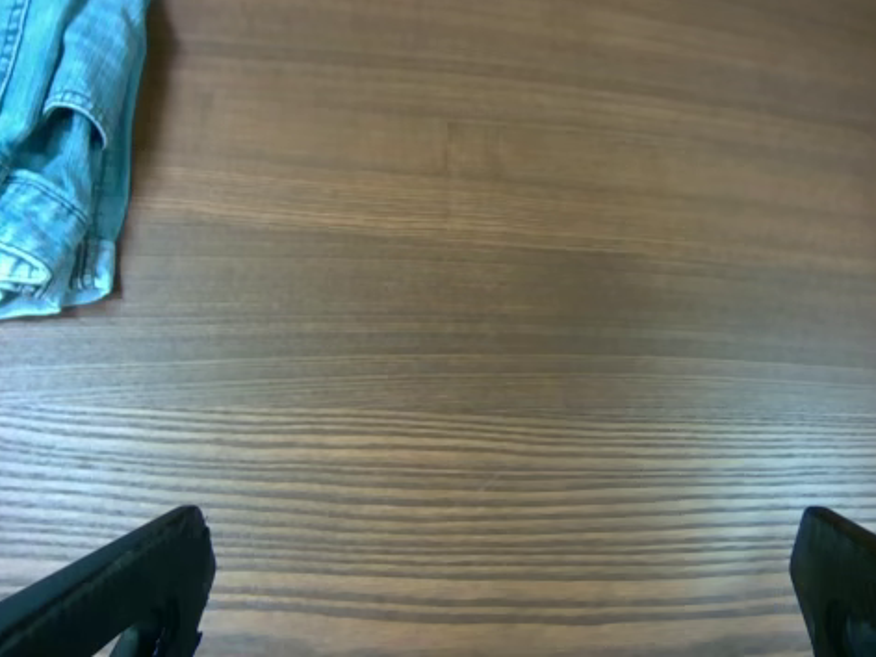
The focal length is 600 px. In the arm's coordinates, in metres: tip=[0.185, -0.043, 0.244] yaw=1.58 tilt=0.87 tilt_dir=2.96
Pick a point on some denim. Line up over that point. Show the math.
Denim: at (26, 52)
Where the gripper would land: (400, 562)
Gap right in the image ~ -0.237 m
Gap up in the image ~ 0.268 m
Image right, in the arm's axes = (cos(yaw), sin(yaw)) = (cos(1.58), sin(1.58)) = (-0.009, 1.000)
Image up, in the arm's axes = (-sin(yaw), cos(yaw)) = (-1.000, -0.009)
Move = gap right * image right + gap up * image up = -0.237 * (-0.009, 1.000) + 0.268 * (-1.000, -0.009) = (-0.266, -0.239) m
New position = tip + move = (0.185, -0.043) + (-0.266, -0.239) = (-0.081, -0.282) m
Distance to move = sqrt((-0.266)**2 + (-0.239)**2) = 0.358 m
Already lined up (within 0.02 m)? 0.358 >= 0.02, so no
